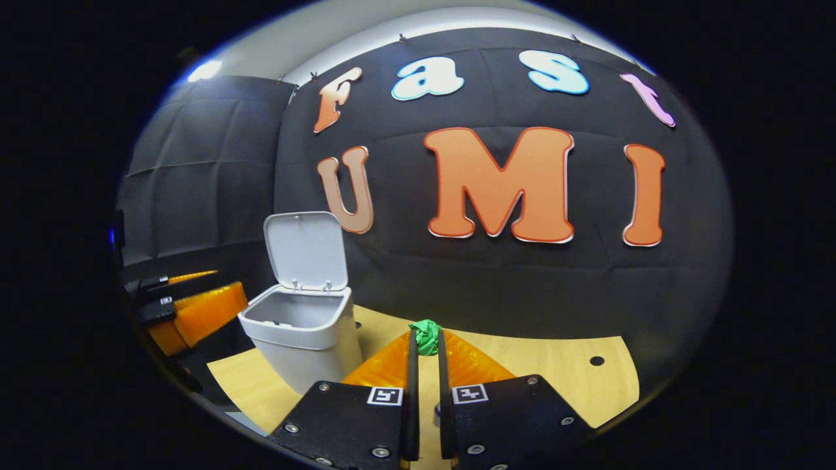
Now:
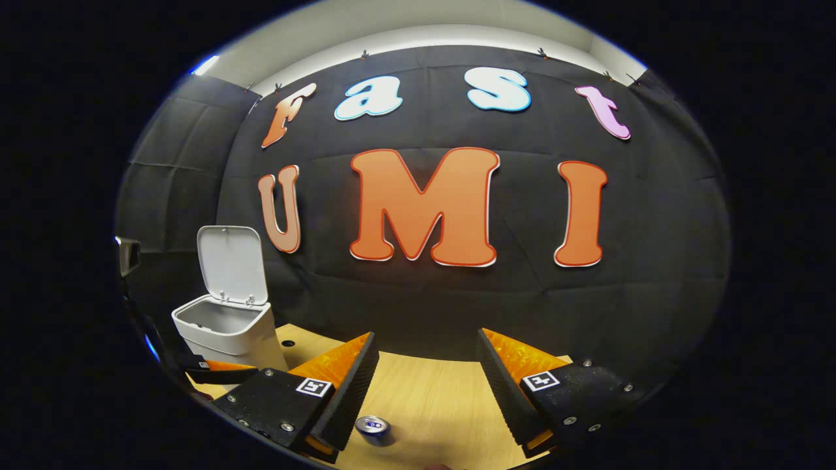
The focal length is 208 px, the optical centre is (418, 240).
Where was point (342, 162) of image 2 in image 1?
[412, 141]
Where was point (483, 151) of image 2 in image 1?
[556, 130]
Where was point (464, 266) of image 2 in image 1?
[543, 242]
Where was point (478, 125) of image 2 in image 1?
[546, 105]
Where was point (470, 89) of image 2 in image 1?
[529, 70]
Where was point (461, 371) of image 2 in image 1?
[526, 347]
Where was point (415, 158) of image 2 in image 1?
[490, 136]
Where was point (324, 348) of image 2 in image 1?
[391, 330]
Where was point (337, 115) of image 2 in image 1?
[395, 95]
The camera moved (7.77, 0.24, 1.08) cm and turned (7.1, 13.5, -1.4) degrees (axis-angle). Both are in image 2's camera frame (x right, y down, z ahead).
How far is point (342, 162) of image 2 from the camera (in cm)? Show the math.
Match in image 1: (412, 141)
Lens distortion: too large to triangulate
Depth by eye ≈ 50.7 cm
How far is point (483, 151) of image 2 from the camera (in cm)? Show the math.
Match in image 1: (556, 130)
Lens distortion: too large to triangulate
Depth by eye ≈ 42.4 cm
